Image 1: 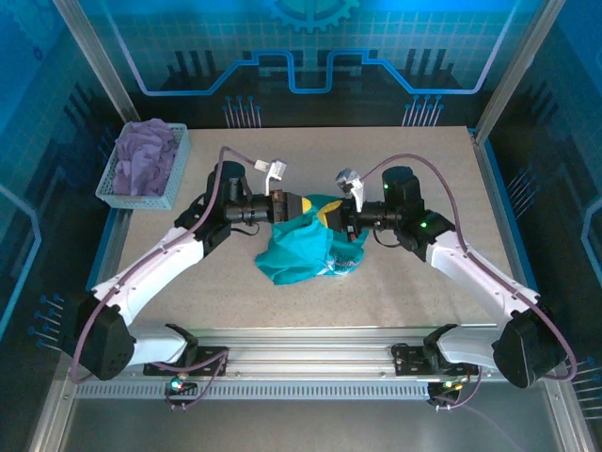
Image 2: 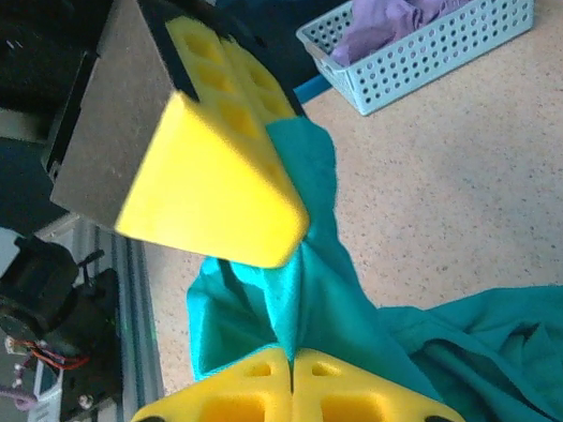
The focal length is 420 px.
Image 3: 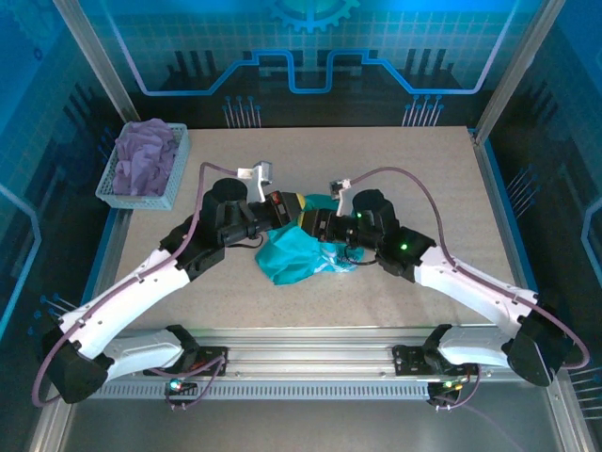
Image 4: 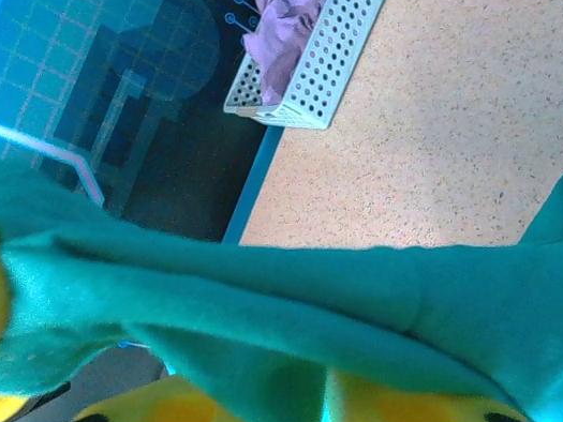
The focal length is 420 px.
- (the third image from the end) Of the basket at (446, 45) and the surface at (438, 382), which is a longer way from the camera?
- The basket at (446, 45)
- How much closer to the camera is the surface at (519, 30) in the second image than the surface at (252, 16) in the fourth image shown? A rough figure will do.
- 136 mm
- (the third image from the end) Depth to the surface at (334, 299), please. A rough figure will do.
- 92 mm
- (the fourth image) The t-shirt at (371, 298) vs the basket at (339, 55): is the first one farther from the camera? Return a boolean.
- False
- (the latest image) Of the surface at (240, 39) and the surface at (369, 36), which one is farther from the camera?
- The surface at (240, 39)
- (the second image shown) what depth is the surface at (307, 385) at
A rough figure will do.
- 73 mm
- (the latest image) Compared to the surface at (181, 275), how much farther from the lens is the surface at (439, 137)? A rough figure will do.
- 348 mm
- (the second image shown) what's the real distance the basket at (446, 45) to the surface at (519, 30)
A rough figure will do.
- 114 mm
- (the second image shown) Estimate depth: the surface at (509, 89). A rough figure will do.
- 515 mm
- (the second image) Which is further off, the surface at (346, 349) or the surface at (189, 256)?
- The surface at (189, 256)
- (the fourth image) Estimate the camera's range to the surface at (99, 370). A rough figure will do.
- 659 mm
